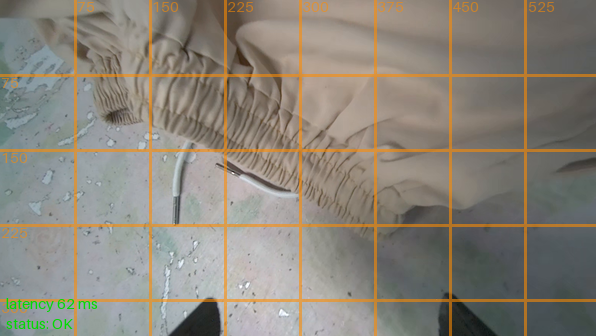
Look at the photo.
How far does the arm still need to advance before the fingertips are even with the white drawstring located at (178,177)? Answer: 11.1cm
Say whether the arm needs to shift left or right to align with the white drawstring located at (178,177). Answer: left
